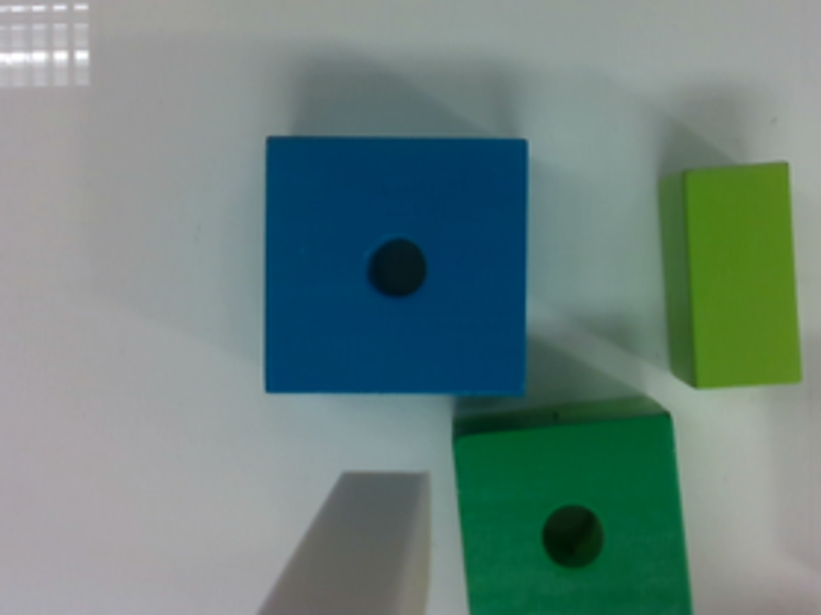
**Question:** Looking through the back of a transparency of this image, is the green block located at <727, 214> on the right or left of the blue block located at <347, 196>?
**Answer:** Left

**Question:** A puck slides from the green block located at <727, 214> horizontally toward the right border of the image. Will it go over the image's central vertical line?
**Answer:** No

